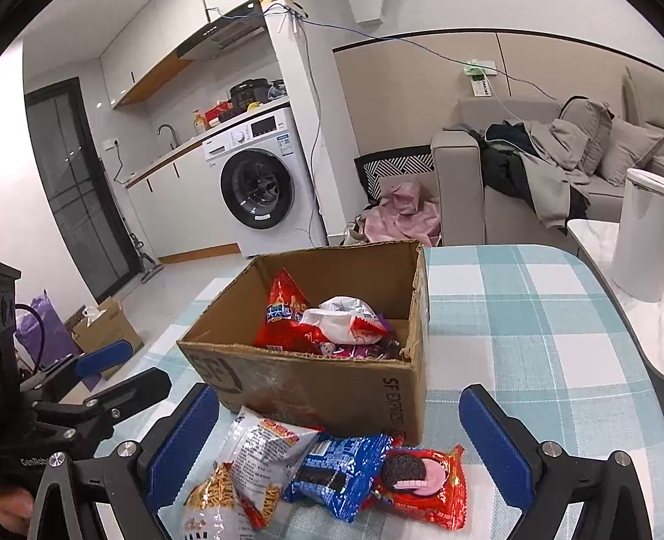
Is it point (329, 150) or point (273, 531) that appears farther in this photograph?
point (329, 150)

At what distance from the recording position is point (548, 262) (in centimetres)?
35.4

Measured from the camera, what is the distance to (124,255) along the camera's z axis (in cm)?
227.4

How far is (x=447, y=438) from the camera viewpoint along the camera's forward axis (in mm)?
192

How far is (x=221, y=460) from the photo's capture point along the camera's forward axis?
174 millimetres

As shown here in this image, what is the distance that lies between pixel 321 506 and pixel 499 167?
118.7 centimetres

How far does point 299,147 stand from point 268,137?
0.180 metres

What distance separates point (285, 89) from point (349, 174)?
2.161ft

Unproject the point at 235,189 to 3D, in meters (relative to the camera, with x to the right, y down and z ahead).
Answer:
(-0.589, -0.506, 1.689)

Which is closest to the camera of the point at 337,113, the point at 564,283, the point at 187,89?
the point at 564,283

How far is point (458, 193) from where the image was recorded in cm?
108.7

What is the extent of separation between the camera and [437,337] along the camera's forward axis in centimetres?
29.6

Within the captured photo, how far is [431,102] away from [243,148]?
1187mm

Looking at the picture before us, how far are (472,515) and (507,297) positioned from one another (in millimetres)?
263

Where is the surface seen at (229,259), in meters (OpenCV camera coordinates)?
(-0.779, -0.096, 2.133)

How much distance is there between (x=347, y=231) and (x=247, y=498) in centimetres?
154.4

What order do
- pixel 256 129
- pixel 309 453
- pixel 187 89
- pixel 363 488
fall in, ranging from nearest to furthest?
1. pixel 363 488
2. pixel 309 453
3. pixel 256 129
4. pixel 187 89

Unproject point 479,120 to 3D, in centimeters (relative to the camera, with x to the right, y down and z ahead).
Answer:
(84.7, -91.1, 140.4)

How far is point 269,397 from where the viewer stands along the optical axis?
0.213m

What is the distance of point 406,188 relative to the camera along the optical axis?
6.065 feet

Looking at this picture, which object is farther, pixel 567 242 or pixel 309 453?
pixel 567 242

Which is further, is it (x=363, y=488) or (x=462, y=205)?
(x=462, y=205)

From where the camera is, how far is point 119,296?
2.163 meters
